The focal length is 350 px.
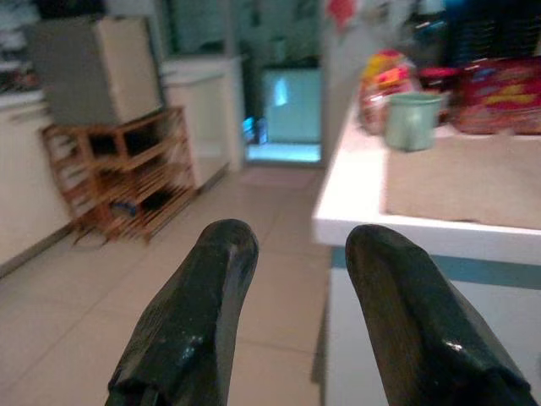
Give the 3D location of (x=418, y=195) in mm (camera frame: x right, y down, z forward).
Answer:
(169, -10, 408)

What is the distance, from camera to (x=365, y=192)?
0.428 metres

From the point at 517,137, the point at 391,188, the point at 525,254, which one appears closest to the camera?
the point at 525,254

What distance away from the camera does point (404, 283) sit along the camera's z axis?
2.70 inches

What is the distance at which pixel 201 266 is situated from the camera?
71mm

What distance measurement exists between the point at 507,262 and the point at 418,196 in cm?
11.2

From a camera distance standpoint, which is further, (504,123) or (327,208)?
(504,123)

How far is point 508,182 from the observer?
0.425 m

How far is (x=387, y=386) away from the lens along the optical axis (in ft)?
0.243

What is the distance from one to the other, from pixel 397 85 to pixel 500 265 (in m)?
0.370

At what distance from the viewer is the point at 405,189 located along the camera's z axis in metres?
0.429

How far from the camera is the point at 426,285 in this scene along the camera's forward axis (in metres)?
0.067

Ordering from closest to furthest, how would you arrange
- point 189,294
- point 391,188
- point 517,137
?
1. point 189,294
2. point 391,188
3. point 517,137

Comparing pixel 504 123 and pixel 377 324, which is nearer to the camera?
pixel 377 324

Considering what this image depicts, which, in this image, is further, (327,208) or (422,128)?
(422,128)

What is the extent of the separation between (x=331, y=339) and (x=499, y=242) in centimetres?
23.3

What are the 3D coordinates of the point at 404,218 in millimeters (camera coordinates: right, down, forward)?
(135, 15, 362)

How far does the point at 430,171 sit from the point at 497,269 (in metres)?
0.166

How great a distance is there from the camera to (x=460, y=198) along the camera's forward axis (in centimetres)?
39.3

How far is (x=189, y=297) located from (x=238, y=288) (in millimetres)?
16

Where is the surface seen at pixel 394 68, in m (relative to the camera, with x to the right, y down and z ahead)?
(0.208, -0.238, 0.603)

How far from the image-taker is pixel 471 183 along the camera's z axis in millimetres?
427

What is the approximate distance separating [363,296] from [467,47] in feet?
2.794
